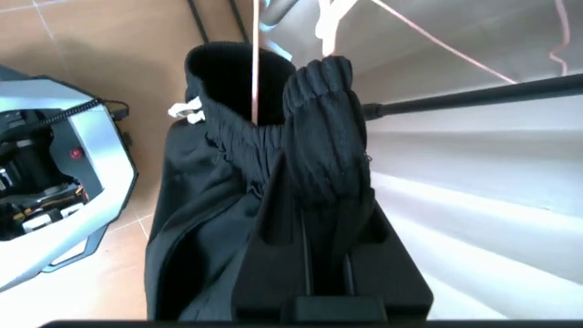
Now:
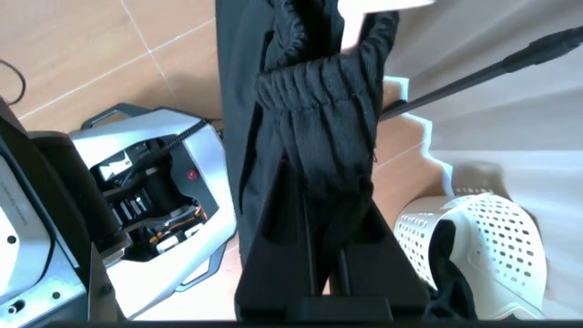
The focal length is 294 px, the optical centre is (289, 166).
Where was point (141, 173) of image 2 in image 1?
[11, 144]
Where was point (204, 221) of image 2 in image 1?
[85, 202]
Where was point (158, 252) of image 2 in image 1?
[25, 231]
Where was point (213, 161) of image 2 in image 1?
[103, 143]
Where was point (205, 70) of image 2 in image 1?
[105, 43]
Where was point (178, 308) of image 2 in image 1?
[44, 289]
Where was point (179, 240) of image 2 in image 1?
[53, 220]
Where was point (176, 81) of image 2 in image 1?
[67, 46]
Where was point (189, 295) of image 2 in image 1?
[58, 276]
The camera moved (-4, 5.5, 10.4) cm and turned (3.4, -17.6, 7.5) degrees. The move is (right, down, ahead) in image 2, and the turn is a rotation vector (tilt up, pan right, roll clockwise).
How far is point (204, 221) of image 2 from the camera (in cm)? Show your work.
In image 1: (85, 202)
Lens distortion: small
With the camera's turn undone = (85, 202) rotated by (-3.4, 17.6, -7.5) degrees = (203, 231)
Disparity in y = 231 − 221 = 10 px
Pixels from centre = 231 − 166 = 65 px
Depth = (focal length × move down − pixels from centre × move ahead) ÷ disparity = (294 × 5.5 − 65 × 10.4) ÷ 10 = (1617 − 676) ÷ 10 = 941 ÷ 10 = 94.1 cm
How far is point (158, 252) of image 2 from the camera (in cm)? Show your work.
In image 1: (25, 231)
Lens distortion: small
With the camera's turn undone = (25, 231) rotated by (-3.4, 17.6, -7.5) degrees = (163, 259)
Disparity in y = 259 − 252 = 7 px, too small to triangulate
Depth ≈ 92.3 cm
